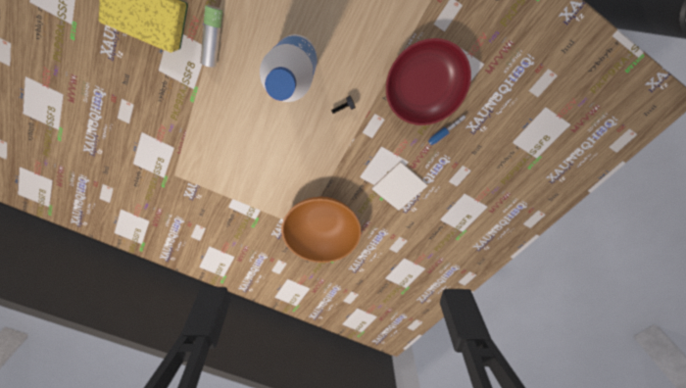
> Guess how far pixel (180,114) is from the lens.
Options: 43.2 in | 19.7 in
19.7 in
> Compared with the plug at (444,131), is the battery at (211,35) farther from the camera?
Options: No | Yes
No
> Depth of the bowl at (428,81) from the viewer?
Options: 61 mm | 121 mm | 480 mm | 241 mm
480 mm
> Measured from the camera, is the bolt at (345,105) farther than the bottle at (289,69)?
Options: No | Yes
Yes
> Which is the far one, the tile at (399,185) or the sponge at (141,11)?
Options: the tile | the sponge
the tile
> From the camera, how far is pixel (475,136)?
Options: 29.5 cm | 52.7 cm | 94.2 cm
52.7 cm
